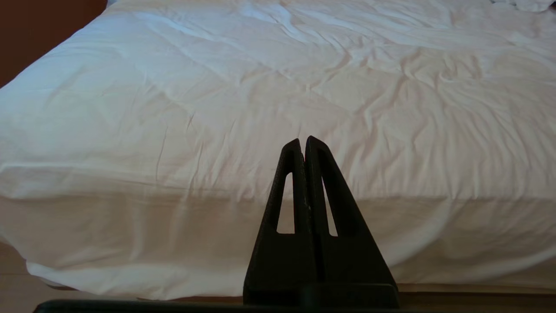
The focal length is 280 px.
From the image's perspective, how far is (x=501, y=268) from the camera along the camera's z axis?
471 millimetres

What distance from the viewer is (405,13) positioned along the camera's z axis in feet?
2.957

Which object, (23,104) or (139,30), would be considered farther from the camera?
(139,30)

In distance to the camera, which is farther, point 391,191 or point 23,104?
point 23,104

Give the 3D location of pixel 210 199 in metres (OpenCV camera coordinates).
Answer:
(-0.088, 0.055, 0.399)

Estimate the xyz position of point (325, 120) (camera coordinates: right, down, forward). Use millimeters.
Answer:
(83, -65, 457)

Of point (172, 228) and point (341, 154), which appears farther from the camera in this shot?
point (172, 228)

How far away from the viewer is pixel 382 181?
39.9 centimetres

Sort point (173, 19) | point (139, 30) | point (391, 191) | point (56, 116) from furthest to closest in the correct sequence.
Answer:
point (173, 19)
point (139, 30)
point (56, 116)
point (391, 191)

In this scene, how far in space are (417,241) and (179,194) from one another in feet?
1.175

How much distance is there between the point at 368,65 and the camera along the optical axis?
1.997ft

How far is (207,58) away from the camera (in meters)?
0.599

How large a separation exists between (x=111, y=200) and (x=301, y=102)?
329mm

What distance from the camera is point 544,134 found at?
0.454 meters

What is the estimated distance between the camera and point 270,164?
1.324 feet

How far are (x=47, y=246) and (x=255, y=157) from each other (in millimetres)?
396

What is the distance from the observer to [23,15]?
140.7 cm

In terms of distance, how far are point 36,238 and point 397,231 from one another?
582 mm

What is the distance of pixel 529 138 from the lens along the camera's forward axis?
44.4cm

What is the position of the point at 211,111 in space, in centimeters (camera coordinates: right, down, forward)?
(-10.1, -7.8, 46.1)

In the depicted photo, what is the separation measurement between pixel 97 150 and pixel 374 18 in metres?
0.817

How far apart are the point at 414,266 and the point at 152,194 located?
43.5 centimetres

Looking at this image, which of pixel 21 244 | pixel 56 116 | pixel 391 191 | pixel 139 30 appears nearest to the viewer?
pixel 391 191
